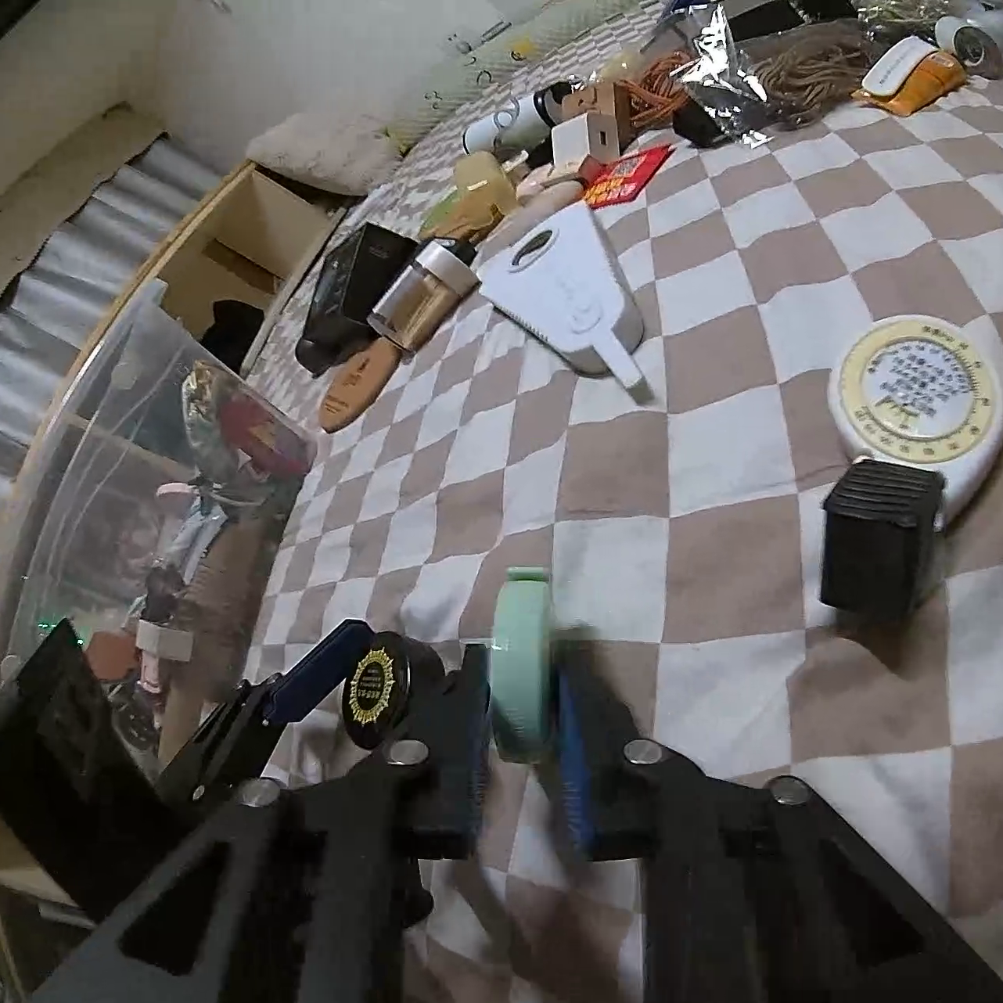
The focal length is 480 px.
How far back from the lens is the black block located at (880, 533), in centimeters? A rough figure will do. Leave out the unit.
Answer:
7
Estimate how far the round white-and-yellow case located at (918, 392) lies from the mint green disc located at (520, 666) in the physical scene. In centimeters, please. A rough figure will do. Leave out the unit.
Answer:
12
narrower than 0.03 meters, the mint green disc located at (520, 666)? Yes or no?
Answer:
yes
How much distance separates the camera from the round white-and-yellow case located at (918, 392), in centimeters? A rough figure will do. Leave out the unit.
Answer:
9
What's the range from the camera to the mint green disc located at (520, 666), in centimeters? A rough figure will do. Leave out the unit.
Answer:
10
